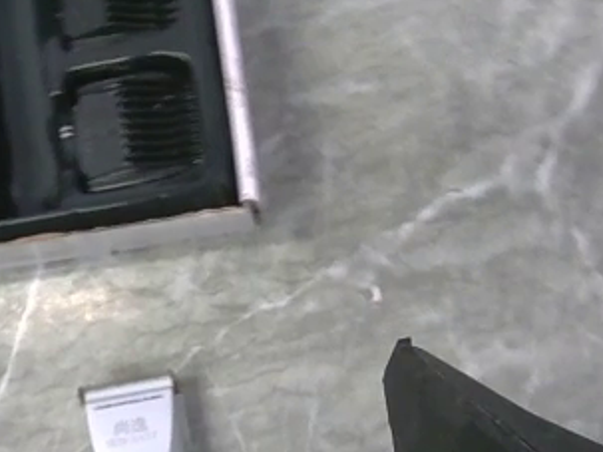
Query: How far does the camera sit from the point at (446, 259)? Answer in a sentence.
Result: From the viewpoint of this photo, the point at (446, 259) is 35.9 cm away.
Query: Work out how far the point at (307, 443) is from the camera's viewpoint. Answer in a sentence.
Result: By my estimate, the point at (307, 443) is 34.6 cm from the camera.
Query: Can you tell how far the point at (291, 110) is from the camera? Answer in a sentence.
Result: The point at (291, 110) lies at roughly 37.1 cm from the camera.
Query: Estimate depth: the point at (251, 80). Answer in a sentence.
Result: Along the camera's viewing axis, the point at (251, 80) is 37.3 cm out.
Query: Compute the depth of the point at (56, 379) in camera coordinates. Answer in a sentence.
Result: From the lens, the point at (56, 379) is about 35.1 cm away.
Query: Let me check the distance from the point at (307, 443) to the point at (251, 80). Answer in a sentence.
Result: A straight line from the point at (307, 443) to the point at (251, 80) would be 16.9 cm long.
